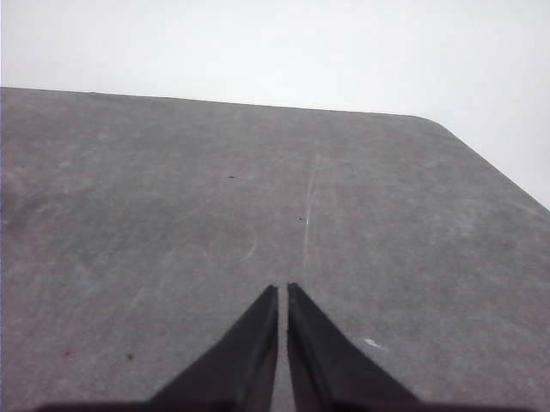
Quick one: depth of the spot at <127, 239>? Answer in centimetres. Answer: 33.6 centimetres
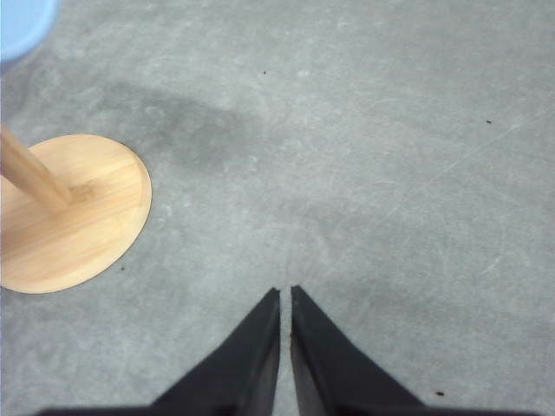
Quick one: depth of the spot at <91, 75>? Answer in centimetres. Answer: 42.4 centimetres
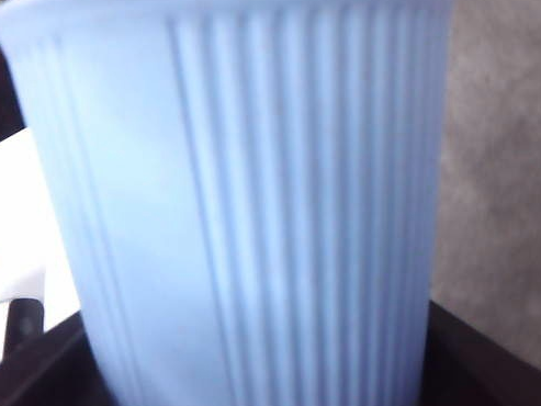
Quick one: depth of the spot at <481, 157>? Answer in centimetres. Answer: 28.2 centimetres
